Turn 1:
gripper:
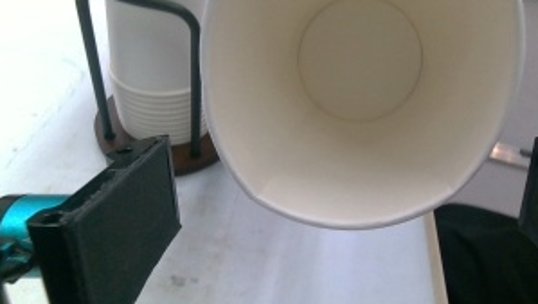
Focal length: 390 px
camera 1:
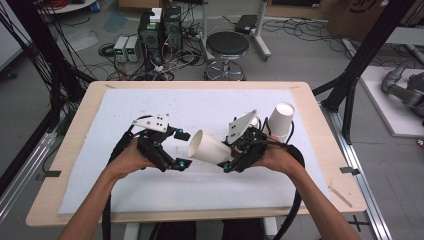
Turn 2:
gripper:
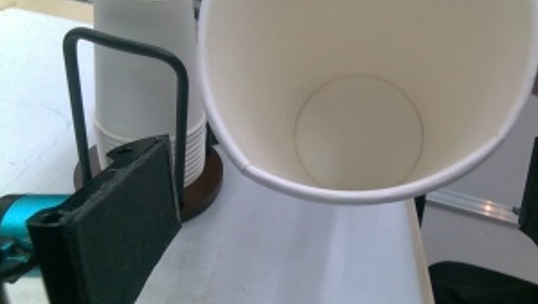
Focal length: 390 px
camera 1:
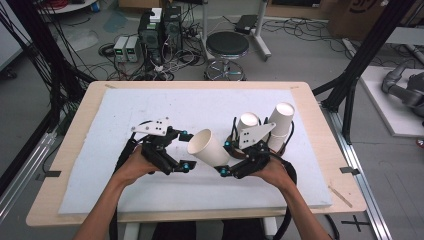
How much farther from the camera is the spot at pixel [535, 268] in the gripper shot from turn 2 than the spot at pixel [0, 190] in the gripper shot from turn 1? 30.1 inches.
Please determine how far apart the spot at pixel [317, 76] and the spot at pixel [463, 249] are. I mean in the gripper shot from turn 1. ~12.8 inches.
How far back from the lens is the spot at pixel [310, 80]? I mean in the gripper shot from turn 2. ~5.8 inches.
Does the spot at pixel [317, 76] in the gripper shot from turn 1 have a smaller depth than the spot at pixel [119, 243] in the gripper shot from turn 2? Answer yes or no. No.
